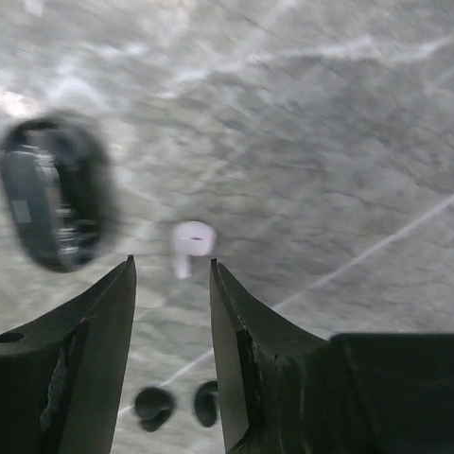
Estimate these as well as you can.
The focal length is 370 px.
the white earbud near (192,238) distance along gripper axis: 2.5 cm.
